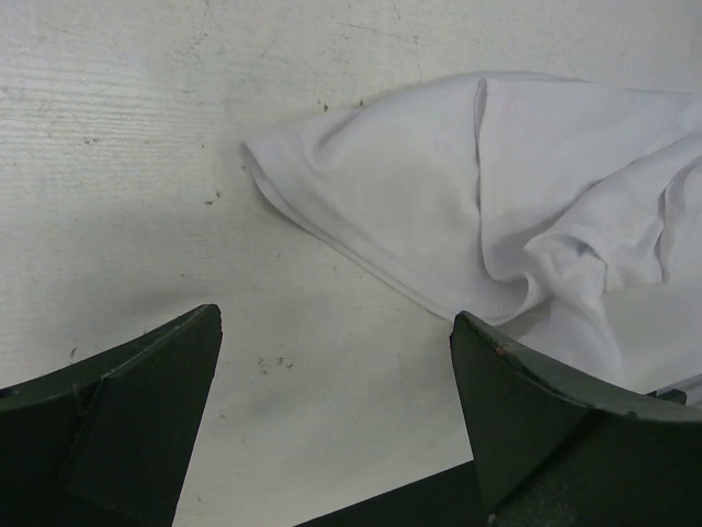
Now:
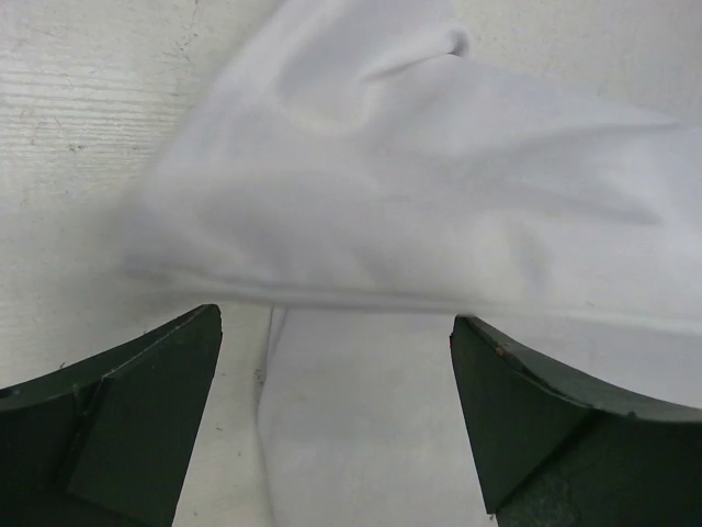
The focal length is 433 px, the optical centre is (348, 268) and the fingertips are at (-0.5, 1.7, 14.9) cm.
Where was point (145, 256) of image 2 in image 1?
[154, 247]
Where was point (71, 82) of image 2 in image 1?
[87, 79]
